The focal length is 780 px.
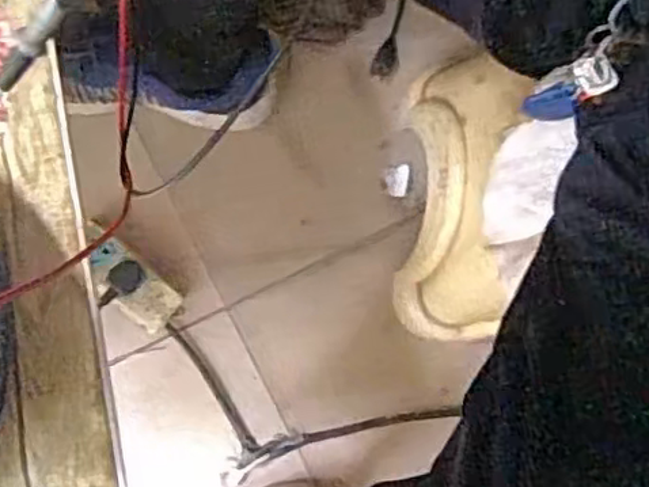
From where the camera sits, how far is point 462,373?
855 mm

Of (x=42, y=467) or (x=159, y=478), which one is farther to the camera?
(x=159, y=478)

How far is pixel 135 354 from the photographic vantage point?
0.79m

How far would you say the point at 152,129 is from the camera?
0.82 m

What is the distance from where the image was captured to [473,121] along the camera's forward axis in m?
0.75

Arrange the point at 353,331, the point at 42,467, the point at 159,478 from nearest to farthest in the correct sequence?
the point at 42,467 → the point at 159,478 → the point at 353,331

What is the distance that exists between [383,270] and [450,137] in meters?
0.18

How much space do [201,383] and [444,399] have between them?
250 mm

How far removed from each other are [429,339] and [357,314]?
0.08 m

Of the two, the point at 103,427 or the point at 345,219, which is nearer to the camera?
the point at 103,427

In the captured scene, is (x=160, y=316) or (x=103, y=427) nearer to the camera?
(x=103, y=427)

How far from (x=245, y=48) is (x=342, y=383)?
35.9 cm

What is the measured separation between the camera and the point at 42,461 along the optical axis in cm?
32.5

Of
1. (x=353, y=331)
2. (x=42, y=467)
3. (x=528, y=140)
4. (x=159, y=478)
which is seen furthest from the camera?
(x=353, y=331)

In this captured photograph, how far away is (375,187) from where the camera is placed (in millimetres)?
896

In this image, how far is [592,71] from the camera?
1.675 ft

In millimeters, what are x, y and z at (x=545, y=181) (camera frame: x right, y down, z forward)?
(145, -42, 578)

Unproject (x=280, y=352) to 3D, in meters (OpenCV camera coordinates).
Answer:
(-0.049, 0.116, 0.831)

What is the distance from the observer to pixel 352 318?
0.85 metres

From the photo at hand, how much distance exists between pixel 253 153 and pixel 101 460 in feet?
1.86

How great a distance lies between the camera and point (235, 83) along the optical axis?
774 mm

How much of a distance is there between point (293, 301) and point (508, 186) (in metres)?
0.31

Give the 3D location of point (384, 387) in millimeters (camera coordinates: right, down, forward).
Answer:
(58, 151, 841)
